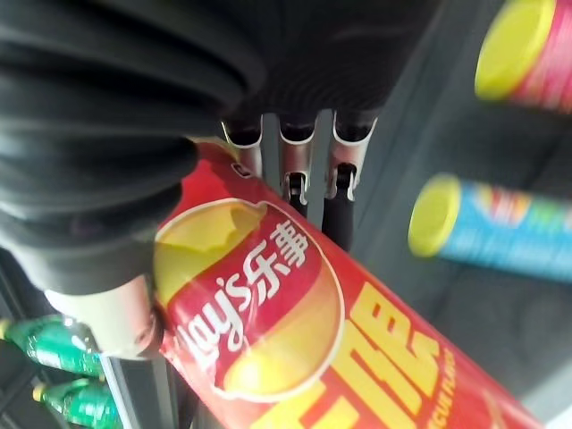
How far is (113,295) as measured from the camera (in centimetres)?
7.3

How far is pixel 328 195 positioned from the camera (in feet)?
0.458

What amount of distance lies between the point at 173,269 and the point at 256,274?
0.089ft

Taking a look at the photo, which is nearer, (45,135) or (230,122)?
(45,135)

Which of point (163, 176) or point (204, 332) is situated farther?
point (204, 332)

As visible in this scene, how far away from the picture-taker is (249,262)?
93mm

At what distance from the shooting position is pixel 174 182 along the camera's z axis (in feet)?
0.222

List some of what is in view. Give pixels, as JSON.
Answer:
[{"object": "red can", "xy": [295, 349]}]

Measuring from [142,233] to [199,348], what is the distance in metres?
0.042

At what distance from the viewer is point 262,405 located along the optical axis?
0.264ft

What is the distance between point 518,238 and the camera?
243 millimetres

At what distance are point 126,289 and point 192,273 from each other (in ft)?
0.071

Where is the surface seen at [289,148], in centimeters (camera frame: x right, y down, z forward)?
(0.8, -3.6, 12.6)

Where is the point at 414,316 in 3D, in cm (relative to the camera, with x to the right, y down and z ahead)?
(4.8, 2.9, 9.4)

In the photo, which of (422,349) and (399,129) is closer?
(422,349)

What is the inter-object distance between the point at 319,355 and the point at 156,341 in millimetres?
52

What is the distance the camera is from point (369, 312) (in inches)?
3.48

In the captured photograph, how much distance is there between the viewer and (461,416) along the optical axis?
0.076 meters
